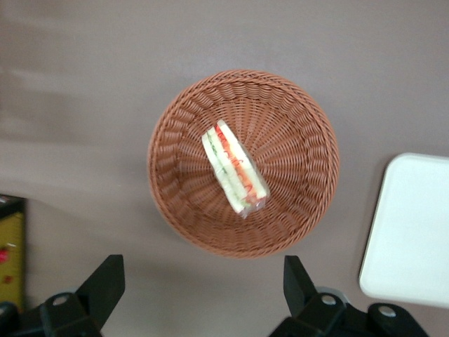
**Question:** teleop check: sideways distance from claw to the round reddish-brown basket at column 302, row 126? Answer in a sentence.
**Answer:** Measured left/right from the fingertips, the round reddish-brown basket at column 302, row 126 sits 135 mm right.

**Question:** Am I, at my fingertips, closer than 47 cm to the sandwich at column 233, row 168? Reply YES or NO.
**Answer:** YES

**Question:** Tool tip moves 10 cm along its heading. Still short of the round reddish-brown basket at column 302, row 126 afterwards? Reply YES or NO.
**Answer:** YES

